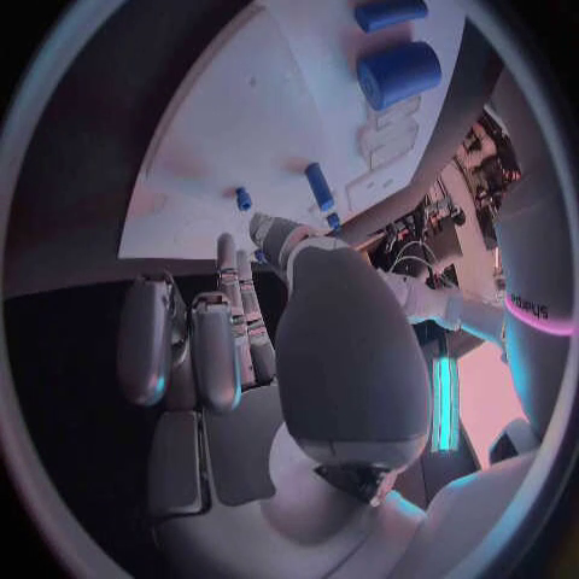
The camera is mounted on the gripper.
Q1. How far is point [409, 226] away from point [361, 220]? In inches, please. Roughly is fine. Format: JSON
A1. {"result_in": 21}

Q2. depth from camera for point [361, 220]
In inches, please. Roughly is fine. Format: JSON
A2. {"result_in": 16}

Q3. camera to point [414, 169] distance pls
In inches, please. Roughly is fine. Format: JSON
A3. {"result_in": 9}

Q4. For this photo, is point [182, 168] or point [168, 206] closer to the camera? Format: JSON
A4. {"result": "point [182, 168]"}

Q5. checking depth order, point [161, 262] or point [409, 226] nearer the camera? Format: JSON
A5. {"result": "point [161, 262]"}

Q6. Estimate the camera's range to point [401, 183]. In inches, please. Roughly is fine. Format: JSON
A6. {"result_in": 11}

